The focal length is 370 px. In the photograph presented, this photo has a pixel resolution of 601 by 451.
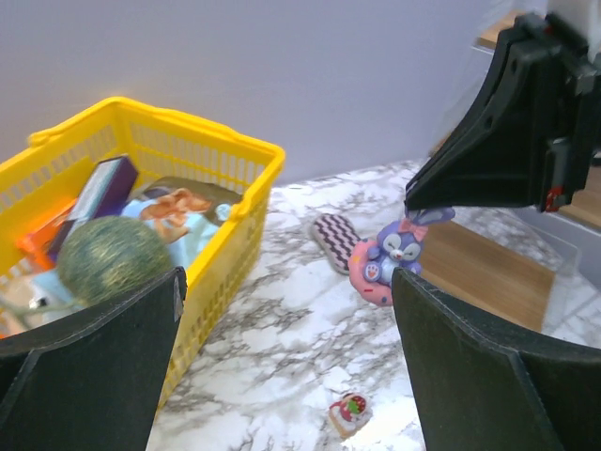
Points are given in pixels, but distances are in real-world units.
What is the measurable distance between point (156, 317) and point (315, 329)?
1.688ft

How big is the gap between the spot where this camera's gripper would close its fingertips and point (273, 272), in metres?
0.54

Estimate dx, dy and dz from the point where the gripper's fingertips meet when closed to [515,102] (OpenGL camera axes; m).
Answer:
(0.120, 0.087, -0.046)

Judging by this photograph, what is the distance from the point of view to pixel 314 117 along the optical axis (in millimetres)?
772

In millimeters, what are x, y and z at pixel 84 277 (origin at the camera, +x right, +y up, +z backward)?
(-227, -49, -378)

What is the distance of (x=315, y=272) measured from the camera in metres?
0.69

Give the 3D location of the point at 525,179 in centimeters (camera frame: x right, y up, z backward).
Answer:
(13.8, 3.1, -22.6)

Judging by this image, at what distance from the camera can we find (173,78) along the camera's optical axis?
2.006ft

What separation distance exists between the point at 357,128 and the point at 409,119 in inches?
5.70

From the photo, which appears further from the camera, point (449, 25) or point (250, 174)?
point (449, 25)

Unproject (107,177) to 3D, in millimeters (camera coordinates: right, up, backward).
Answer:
(-290, 78, -542)

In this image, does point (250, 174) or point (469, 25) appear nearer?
point (250, 174)

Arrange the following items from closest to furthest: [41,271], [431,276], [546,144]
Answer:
[546,144]
[41,271]
[431,276]

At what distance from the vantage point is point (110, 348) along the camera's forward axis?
0.305ft

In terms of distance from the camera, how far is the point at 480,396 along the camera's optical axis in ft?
0.25

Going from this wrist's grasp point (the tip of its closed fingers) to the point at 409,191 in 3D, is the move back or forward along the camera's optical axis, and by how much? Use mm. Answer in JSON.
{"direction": "forward", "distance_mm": 117}

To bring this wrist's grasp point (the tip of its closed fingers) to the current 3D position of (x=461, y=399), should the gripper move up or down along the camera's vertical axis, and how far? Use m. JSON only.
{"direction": "down", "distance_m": 0.021}

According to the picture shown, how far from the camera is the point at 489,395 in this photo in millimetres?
72

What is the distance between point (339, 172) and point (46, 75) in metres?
0.60

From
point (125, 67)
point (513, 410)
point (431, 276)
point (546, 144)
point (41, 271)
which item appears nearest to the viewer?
point (513, 410)

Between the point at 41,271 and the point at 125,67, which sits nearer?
the point at 41,271

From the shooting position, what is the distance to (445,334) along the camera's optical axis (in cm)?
9.4

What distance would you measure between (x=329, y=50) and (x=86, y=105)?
42.9 cm

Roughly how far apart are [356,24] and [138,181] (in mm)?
490

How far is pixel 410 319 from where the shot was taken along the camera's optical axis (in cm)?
12.4

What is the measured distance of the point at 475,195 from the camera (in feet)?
0.81

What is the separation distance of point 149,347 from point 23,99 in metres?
0.61
